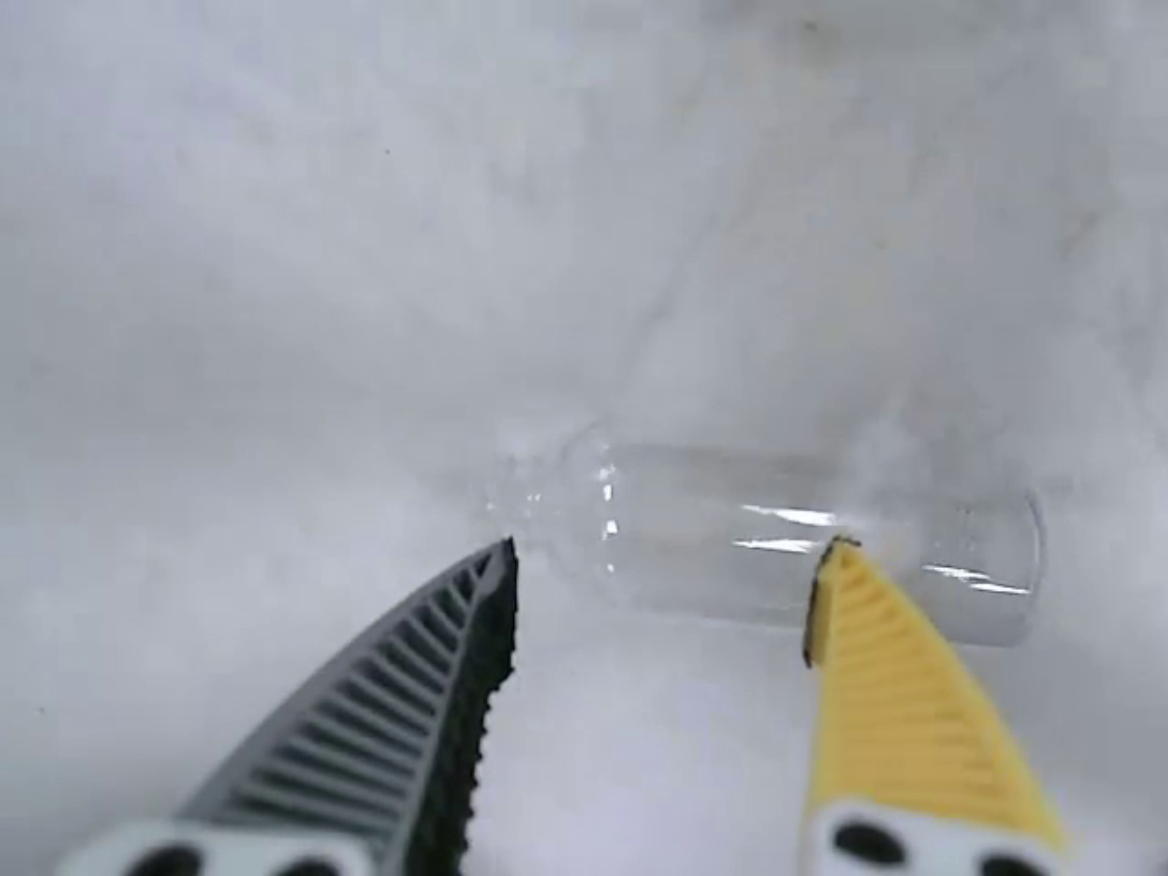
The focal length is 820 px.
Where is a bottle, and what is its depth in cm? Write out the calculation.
Pixel: (712, 533)
Edges: (487, 503), (1041, 575)
Size in pixels = sqrt((1041 - 487)**2 + (575 - 503)**2) = 559 px
True size ~ 13.3 cm
Distance = focal length * true size / size in pixels = 820 * 13.3 / 559 = 19.5 cm
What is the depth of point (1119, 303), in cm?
18.8
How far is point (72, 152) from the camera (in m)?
0.173
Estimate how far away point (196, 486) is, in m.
0.187
